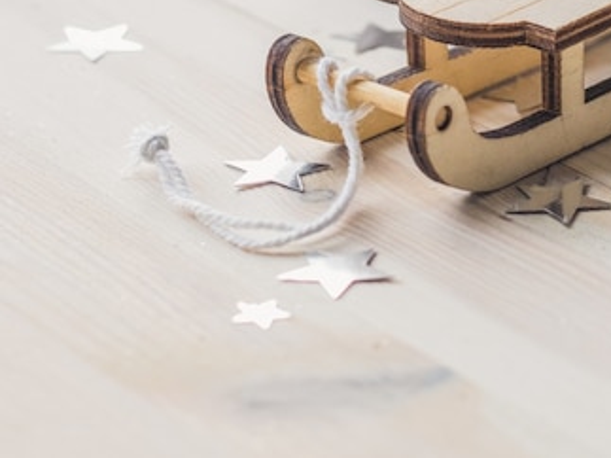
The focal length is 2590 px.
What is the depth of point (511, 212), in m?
0.476
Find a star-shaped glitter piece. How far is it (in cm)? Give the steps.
Pixel: (337, 271)
Endpoints: (280, 275), (384, 273)
Apparent size = sqrt((384 - 280)^2 + (275 - 273)^2) = 104 px
Physical size ≈ 1.8 cm
Distance = focal length * physical size / apparent size = 2590 * 1.8 / 104 = 44.8 cm
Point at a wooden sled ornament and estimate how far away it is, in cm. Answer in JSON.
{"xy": [532, 44], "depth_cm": 48.1}
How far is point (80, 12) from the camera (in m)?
0.559
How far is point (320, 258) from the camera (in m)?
0.461
